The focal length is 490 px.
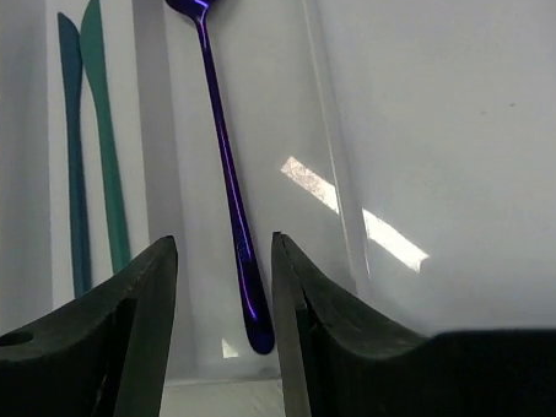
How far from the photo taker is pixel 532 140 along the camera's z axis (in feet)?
0.594

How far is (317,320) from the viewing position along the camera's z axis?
8.3 cm

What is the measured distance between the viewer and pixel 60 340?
0.071 metres

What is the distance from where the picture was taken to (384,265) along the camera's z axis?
0.190 metres

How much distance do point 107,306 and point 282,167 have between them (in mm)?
128

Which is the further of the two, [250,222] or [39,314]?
[39,314]

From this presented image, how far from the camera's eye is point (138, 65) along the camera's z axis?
22.5 centimetres

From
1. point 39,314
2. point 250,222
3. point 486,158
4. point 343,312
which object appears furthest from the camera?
point 39,314

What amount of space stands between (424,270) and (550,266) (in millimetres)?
41

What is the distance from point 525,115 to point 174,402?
181 mm

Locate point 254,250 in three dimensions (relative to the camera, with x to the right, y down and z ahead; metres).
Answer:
(-0.010, 0.018, 0.207)

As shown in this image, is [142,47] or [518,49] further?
[142,47]

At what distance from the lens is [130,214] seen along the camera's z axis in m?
0.227

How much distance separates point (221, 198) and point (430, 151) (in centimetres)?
8.8

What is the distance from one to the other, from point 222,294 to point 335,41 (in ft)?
0.392

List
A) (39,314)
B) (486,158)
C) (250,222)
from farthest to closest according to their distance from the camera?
(39,314) > (250,222) > (486,158)

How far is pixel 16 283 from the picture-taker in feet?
0.761

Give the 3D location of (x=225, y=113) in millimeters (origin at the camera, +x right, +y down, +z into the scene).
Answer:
(-24, -43, 218)

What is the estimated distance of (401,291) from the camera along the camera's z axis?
18.6 cm

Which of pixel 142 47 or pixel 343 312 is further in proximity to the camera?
pixel 142 47

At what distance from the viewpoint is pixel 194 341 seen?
0.692 feet

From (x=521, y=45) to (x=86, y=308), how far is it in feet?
0.590

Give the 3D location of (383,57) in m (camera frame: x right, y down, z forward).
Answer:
(0.044, -0.063, 0.201)
